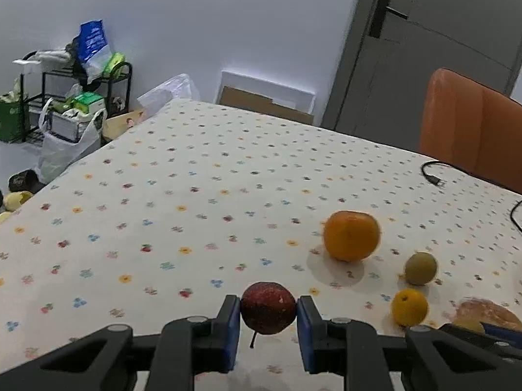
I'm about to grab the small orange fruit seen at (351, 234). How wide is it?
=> I'd estimate 4.3 cm.
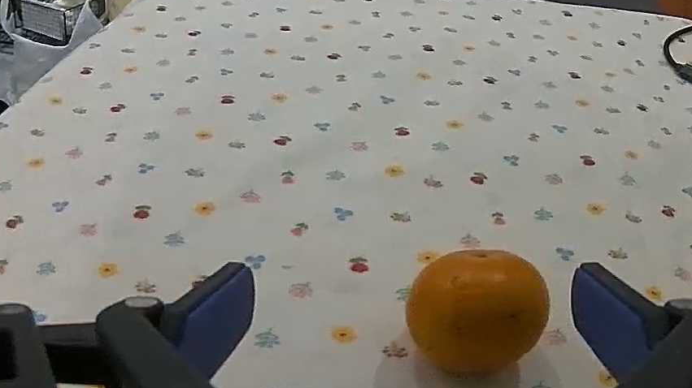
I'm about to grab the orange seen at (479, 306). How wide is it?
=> I'd estimate 4.3 cm.
